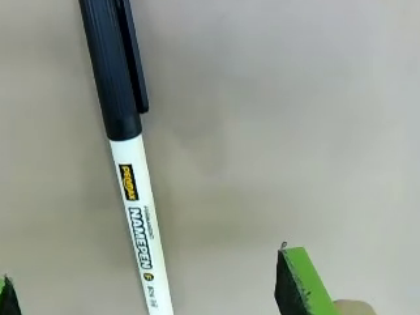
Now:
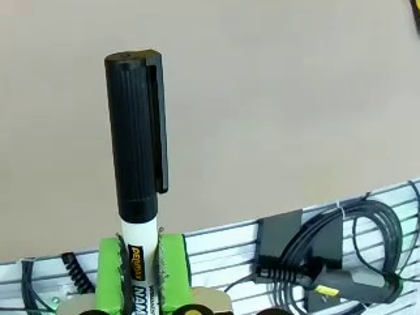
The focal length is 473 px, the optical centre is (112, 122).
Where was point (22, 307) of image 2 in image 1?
out of view
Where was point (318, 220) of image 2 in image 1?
out of view
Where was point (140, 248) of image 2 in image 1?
moved
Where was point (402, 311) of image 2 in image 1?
out of view
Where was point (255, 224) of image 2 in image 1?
out of view
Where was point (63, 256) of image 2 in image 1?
out of view
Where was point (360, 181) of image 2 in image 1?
out of view
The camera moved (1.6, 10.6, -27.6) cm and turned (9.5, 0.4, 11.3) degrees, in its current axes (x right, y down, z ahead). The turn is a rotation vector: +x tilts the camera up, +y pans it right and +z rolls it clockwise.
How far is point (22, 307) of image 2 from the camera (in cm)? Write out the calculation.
Same point in image 1: out of view, so can't triangulate
Depth: about 61.8 cm
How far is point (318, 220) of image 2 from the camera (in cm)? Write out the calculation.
Same point in image 1: out of view, so can't triangulate
Depth: about 62.5 cm
